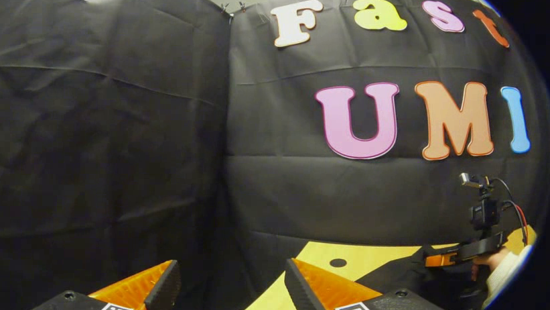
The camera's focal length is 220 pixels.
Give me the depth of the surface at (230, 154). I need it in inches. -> around 35.6 inches
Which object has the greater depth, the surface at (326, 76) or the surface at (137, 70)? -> the surface at (326, 76)
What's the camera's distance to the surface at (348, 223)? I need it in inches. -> around 26.6 inches
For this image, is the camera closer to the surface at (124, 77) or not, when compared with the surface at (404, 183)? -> yes
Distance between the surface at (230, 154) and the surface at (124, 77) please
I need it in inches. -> around 22.7 inches
